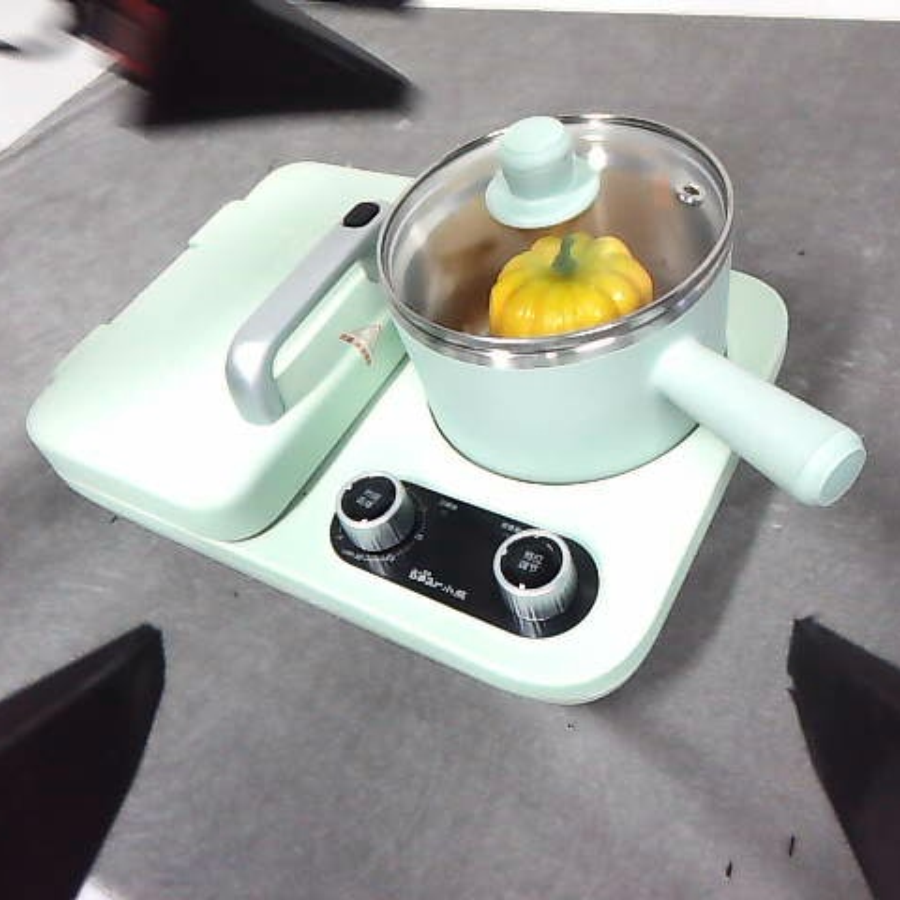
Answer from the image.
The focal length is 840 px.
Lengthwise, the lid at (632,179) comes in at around 15 centimetres.
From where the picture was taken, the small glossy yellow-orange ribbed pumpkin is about 40 centimetres away.
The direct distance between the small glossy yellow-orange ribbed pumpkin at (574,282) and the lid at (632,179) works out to 5 centimetres.
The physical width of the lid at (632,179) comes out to 10 centimetres.
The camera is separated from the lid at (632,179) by 39 centimetres.
